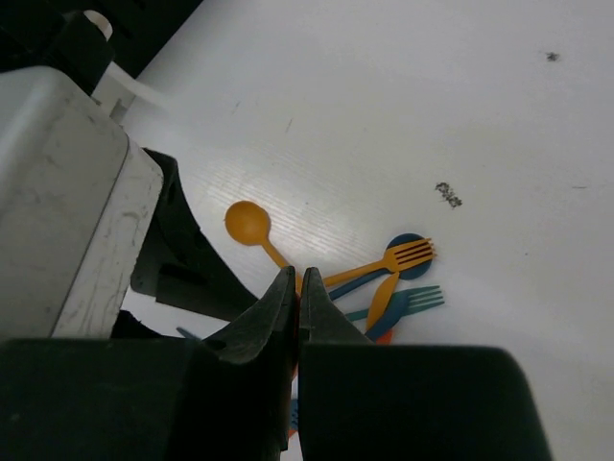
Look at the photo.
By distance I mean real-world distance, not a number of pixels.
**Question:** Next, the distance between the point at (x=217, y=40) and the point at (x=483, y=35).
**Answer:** The segment joining the point at (x=217, y=40) and the point at (x=483, y=35) has a length of 0.283 meters.

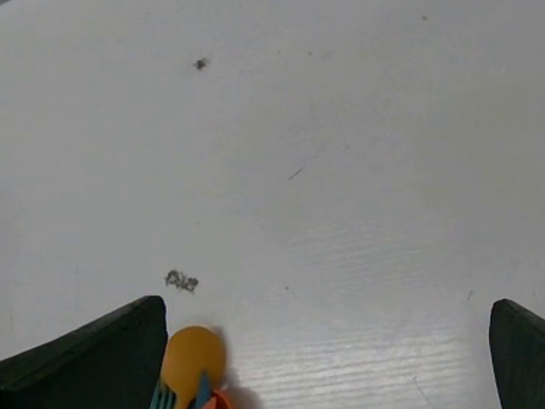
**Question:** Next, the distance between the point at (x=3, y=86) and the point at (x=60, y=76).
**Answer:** The segment joining the point at (x=3, y=86) and the point at (x=60, y=76) has a length of 0.075 meters.

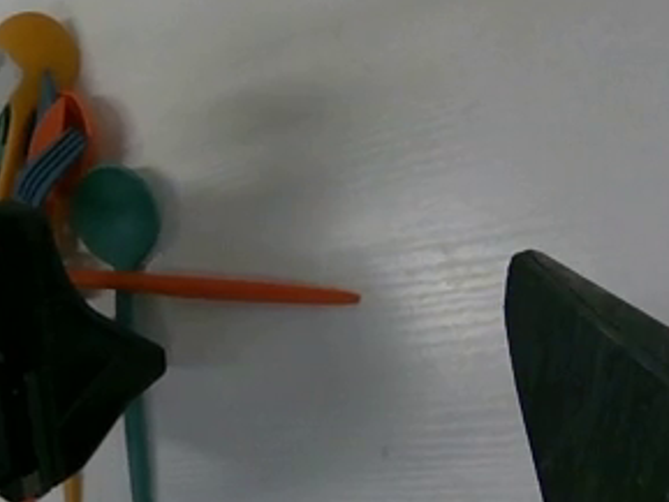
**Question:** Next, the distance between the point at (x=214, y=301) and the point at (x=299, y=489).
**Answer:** The segment joining the point at (x=214, y=301) and the point at (x=299, y=489) has a length of 0.081 meters.

